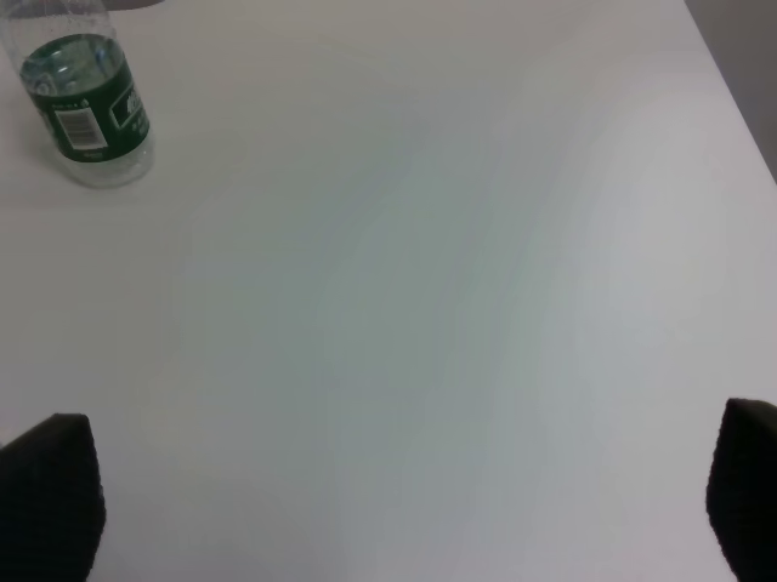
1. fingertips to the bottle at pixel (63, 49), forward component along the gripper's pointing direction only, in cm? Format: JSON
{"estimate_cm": 30.7}
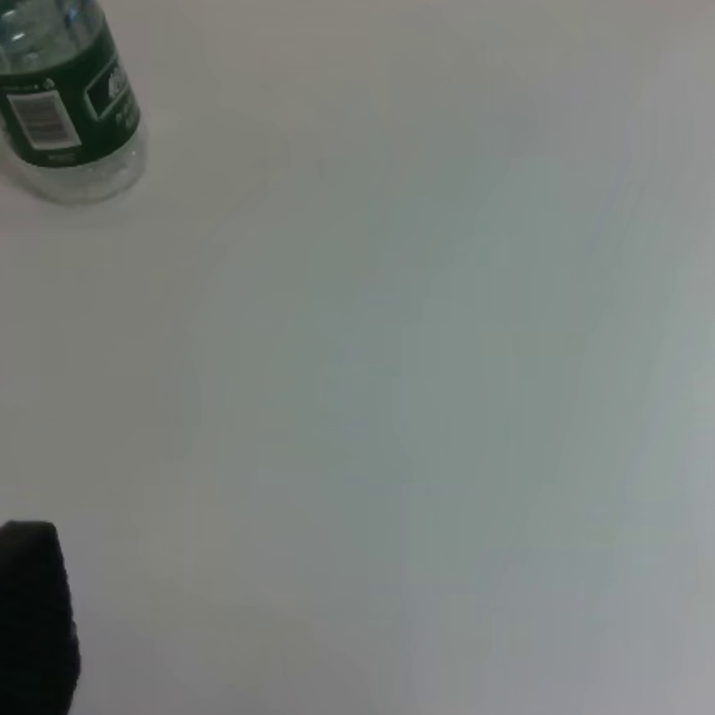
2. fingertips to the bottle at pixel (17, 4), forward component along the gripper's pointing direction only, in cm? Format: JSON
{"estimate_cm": 30.6}
